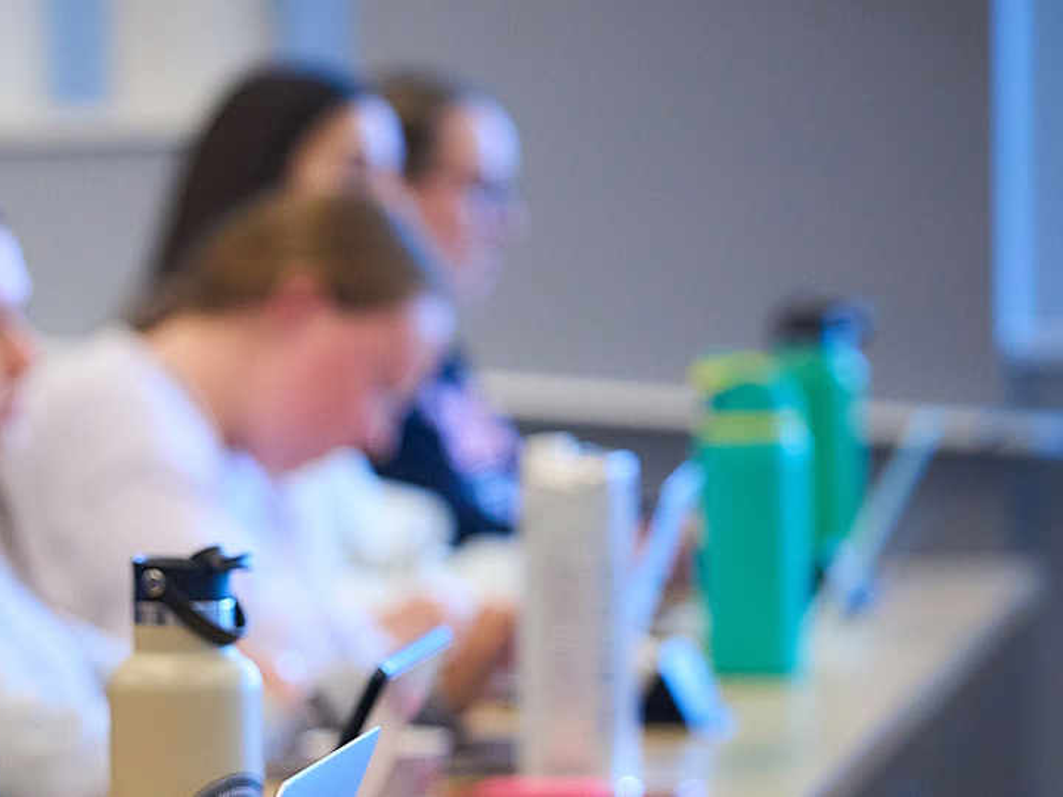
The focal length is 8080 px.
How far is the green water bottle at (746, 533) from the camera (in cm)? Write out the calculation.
Edges: (752, 350), (758, 678)
Physical size ≈ 22.8 cm
Size in the image = √((758 - 752)² + (678 - 350)²) = 328 px
Distance = focal length × physical size / size in the image = 8080 × 22.8 / 328 = 561.7 cm
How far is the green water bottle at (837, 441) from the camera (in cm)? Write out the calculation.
Edges: (799, 300), (832, 554)
Physical size ≈ 20.2 cm
Size in the image = √((832 - 799)² + (554 - 300)²) = 256 px
Distance = focal length × physical size / size in the image = 8080 × 20.2 / 256 = 637.6 cm
